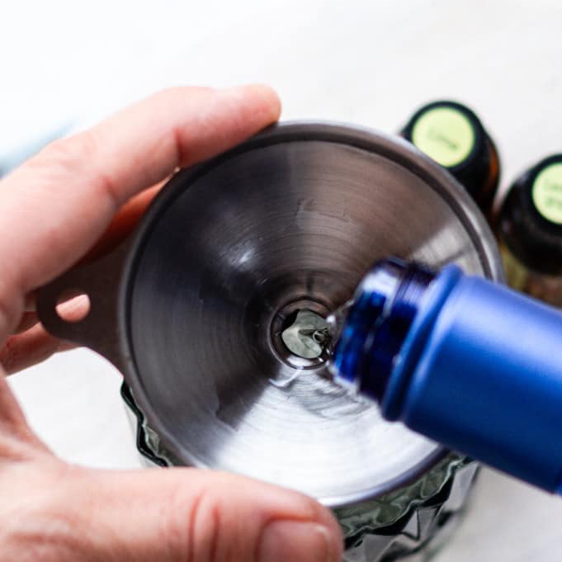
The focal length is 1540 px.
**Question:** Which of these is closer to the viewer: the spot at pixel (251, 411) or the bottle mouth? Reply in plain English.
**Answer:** The bottle mouth, by the look of it.

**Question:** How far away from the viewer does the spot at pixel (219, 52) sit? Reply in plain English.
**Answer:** It's roughly 40.8 cm from the lens.

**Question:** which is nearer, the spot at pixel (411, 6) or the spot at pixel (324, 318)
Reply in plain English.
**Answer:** The spot at pixel (324, 318) is closest.

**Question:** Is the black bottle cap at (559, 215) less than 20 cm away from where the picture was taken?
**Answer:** no

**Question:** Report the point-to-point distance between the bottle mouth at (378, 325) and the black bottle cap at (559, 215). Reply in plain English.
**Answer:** Estimated: 10.9 cm.

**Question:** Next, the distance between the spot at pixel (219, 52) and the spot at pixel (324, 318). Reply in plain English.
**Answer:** 11.2 cm

